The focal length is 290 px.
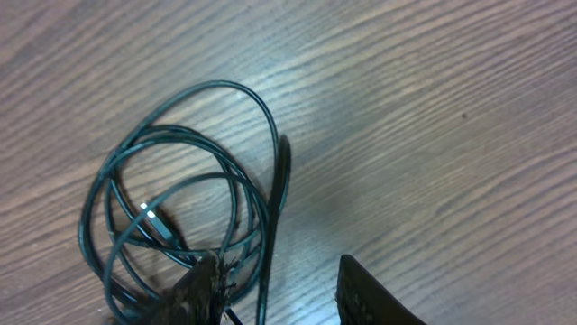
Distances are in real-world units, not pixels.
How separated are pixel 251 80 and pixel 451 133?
16.8 centimetres

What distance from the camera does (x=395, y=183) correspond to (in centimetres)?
24.0

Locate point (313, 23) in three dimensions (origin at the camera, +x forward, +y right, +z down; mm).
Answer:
(231, 22, -109)

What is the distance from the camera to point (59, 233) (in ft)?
0.79

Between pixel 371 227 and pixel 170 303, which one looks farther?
pixel 371 227

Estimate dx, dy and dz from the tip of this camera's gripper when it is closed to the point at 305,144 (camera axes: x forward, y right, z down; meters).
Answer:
(0.143, 0.016, -0.048)

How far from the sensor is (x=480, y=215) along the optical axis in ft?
0.80

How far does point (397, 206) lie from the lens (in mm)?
242

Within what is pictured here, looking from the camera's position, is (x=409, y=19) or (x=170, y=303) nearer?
(x=170, y=303)

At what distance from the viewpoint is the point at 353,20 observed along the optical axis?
0.759ft

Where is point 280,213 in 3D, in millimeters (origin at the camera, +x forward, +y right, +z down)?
(241, -4, 43)

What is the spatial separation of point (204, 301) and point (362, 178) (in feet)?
0.63

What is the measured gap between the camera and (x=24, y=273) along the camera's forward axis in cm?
24.4

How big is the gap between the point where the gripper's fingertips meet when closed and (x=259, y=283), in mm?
167

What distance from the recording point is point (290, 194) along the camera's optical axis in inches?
9.47

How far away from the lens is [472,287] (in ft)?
0.81

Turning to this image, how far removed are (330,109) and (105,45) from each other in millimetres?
187

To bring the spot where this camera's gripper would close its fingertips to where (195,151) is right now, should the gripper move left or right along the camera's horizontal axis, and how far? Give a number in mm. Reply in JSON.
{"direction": "left", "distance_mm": 74}

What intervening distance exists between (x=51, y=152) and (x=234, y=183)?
0.15m

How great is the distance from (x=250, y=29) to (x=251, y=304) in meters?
0.23

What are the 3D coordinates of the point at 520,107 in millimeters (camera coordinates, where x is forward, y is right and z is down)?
(237, 192, -43)

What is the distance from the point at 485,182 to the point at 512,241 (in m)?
0.06

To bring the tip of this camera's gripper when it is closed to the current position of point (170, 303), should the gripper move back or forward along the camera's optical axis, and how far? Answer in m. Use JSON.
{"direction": "back", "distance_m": 0.033}

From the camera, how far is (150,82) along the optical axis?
23.4 centimetres
